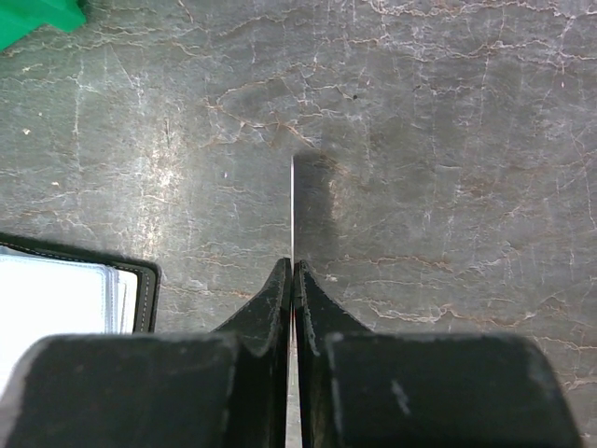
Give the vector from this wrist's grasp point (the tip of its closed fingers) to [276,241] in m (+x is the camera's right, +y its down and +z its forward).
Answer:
(-0.008, -0.010, 0.035)

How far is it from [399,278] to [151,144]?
0.460ft

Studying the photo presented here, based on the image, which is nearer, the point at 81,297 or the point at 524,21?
the point at 524,21

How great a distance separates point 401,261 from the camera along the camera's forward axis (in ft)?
0.618

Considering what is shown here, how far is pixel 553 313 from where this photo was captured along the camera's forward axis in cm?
19.7

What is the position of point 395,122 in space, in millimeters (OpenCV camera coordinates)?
(46, -48, 172)

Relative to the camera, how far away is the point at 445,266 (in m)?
0.189

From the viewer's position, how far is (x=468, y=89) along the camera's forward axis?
16.9 cm

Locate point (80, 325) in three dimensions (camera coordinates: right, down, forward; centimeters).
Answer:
(-11.3, 5.2, 18.9)

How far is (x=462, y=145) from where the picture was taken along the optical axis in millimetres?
175

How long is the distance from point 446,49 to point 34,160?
199 mm

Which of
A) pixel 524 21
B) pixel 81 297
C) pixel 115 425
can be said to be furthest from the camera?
pixel 81 297

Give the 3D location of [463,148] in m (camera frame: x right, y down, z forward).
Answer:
(0.080, -0.037, 0.175)

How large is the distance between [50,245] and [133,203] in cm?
4.9

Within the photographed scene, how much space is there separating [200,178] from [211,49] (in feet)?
0.191

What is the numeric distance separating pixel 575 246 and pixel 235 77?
19.1 centimetres

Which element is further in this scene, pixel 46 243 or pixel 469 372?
pixel 46 243

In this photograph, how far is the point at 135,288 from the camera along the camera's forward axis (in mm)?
186

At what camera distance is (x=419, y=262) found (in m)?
0.189

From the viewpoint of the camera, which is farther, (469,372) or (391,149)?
(391,149)

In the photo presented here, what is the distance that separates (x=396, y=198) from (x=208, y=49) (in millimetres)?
112

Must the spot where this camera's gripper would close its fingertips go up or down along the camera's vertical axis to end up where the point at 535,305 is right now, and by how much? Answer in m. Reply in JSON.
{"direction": "down", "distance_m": 0.026}

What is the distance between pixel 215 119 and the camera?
17.0 centimetres

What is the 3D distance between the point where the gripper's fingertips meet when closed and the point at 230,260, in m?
0.049

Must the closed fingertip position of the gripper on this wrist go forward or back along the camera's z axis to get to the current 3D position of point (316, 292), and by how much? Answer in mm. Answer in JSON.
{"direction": "back", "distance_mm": 42}

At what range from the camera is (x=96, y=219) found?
18.0cm

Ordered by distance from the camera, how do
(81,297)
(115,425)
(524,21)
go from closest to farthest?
(115,425) → (524,21) → (81,297)
